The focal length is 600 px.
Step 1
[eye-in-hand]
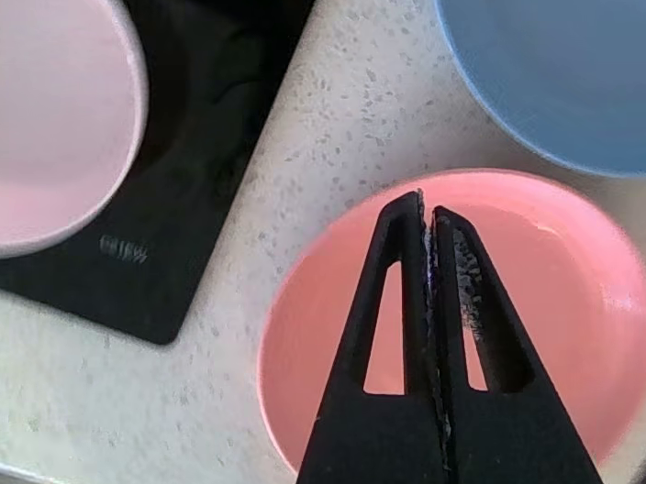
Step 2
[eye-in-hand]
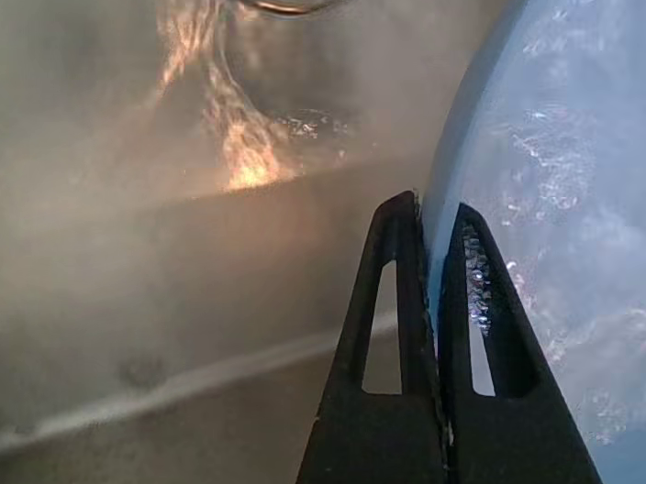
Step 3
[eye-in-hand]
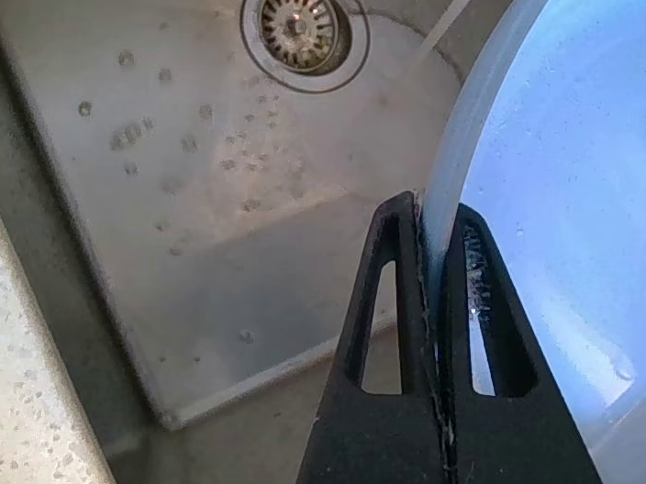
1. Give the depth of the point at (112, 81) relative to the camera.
Roughly 479 millimetres from the viewpoint.
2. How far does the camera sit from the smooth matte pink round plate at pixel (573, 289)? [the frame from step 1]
313 millimetres, roughly.
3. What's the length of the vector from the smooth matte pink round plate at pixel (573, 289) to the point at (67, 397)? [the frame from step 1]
Estimated: 275 millimetres.
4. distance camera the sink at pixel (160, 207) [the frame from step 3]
It's about 480 millimetres away.
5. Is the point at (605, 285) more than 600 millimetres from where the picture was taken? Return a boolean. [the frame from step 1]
false
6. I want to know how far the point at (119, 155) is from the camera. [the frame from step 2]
About 316 millimetres from the camera.
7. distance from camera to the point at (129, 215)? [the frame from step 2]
Approximately 329 millimetres.
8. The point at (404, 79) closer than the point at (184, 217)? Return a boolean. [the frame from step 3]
false
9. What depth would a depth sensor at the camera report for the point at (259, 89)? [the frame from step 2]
334 millimetres, roughly.
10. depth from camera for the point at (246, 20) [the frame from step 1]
Its depth is about 270 millimetres.
